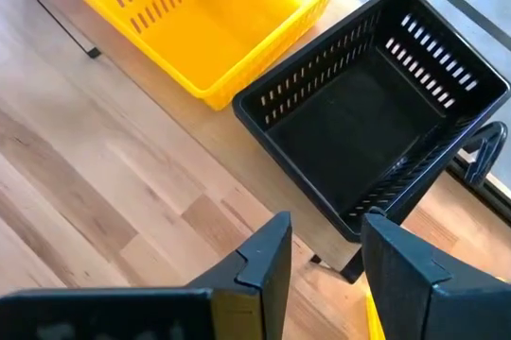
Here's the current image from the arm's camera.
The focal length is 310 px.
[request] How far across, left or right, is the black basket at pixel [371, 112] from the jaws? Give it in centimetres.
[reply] right 5.0 cm
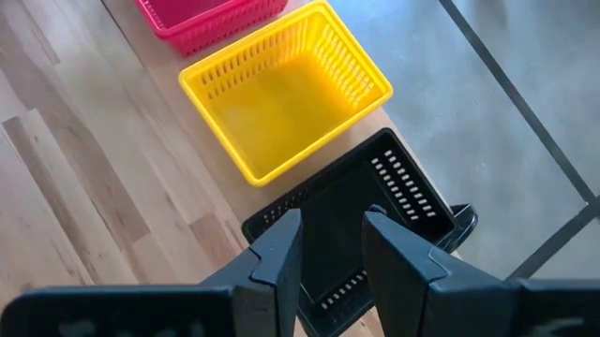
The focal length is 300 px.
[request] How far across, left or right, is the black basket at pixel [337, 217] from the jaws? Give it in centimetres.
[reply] right 3.7 cm
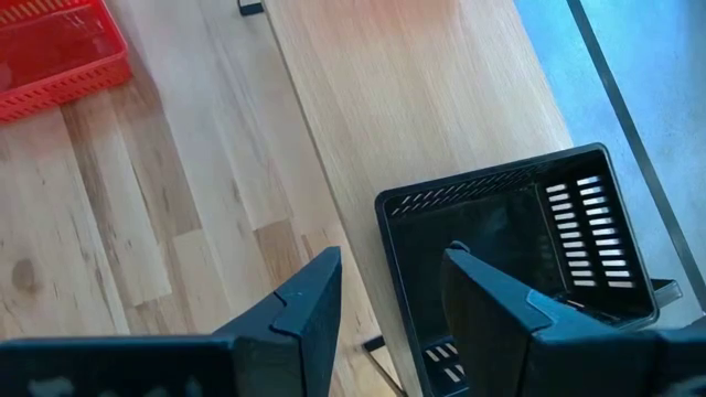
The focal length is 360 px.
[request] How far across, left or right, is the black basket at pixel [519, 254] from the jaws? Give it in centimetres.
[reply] right 11.0 cm
